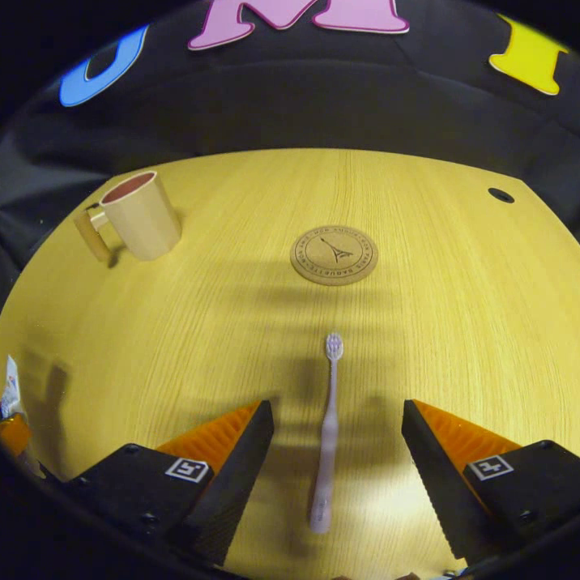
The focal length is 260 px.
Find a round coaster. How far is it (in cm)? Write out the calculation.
Location: (334, 253)
Endpoints: (291, 255), (377, 255)
Size in pixels = 377 − 291 = 86 px
Real size ≈ 9.2 cm
Distance = focal length × real size / size in pixels = 260 × 9.2 / 86 = 27.8 cm
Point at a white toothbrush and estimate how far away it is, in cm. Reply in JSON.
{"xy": [334, 346], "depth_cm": 19.7}
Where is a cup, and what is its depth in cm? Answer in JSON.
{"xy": [140, 214], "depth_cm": 20.5}
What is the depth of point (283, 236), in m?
0.29
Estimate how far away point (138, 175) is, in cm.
21.0
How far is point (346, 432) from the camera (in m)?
0.16
